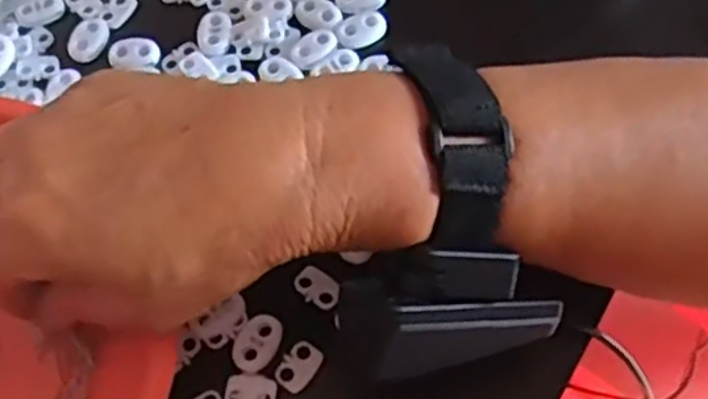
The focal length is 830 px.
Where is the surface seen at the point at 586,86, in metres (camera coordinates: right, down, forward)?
(0.075, -0.037, 0.273)

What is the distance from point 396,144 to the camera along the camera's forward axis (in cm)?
24.9

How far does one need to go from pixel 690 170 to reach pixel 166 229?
16.2 cm

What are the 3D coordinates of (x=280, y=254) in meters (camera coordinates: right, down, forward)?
(-0.022, 0.017, 0.251)

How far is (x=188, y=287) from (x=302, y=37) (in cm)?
15.5

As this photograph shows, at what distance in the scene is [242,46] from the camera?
368 millimetres

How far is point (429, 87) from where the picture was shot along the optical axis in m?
0.26

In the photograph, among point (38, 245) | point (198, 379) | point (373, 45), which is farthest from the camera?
point (373, 45)

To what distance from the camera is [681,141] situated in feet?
0.87

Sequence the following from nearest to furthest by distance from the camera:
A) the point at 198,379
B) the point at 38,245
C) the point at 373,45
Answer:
the point at 38,245 → the point at 198,379 → the point at 373,45

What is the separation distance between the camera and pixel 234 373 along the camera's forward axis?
0.31 m

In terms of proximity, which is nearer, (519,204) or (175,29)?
(519,204)

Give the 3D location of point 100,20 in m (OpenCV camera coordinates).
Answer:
(-0.116, -0.082, 0.375)

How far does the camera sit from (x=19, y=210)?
24.4 centimetres

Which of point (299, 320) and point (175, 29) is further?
point (175, 29)

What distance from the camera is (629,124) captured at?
266mm

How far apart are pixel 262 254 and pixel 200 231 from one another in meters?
0.02

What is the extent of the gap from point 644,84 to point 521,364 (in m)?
0.11

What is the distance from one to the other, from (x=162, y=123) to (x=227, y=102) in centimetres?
2.1

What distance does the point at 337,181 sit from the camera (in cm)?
24.5

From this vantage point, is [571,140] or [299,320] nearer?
[571,140]

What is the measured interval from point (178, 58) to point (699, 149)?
218 mm

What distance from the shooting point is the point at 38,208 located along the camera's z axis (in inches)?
9.51
